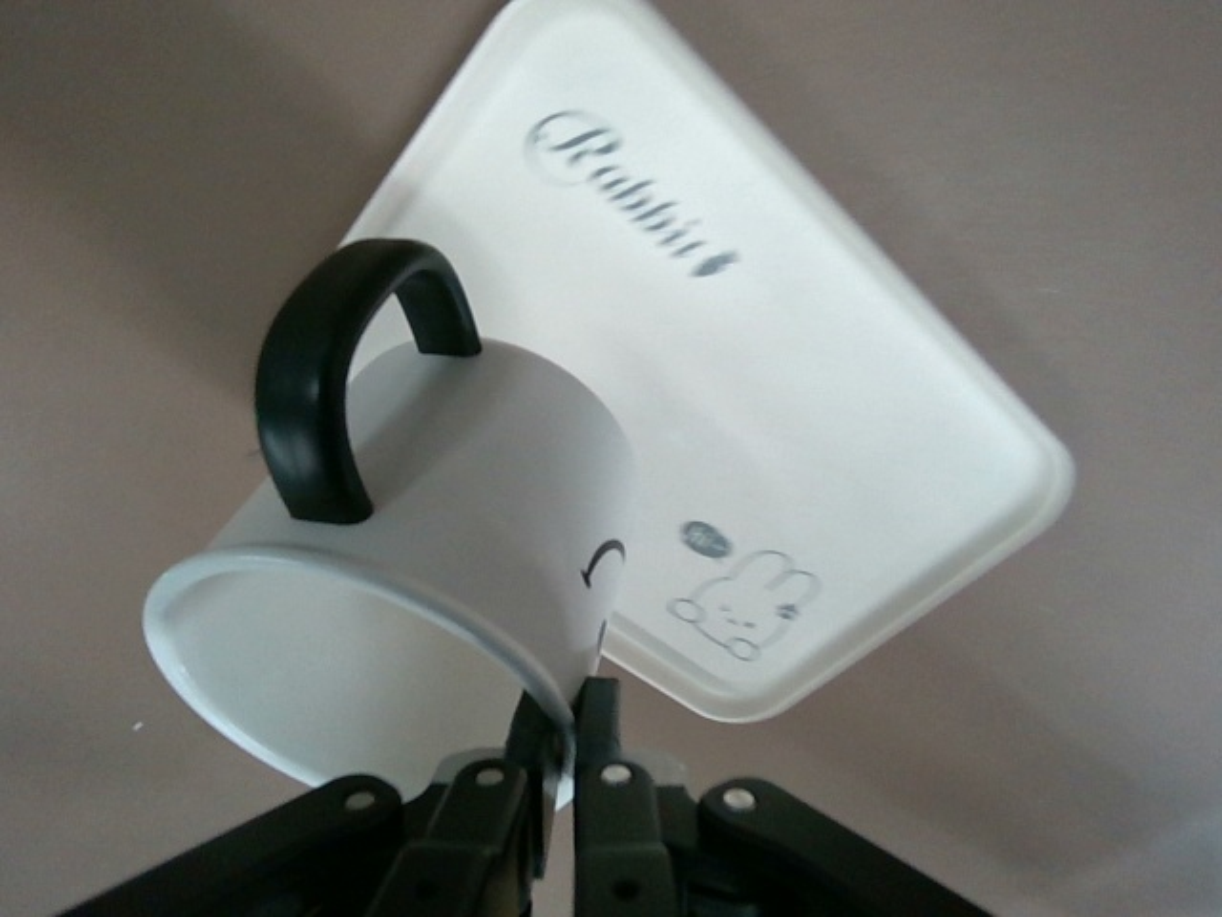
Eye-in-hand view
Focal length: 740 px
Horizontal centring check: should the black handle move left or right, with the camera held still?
right
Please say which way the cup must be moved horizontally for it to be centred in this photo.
right
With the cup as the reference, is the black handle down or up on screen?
up
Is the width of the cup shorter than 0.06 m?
no
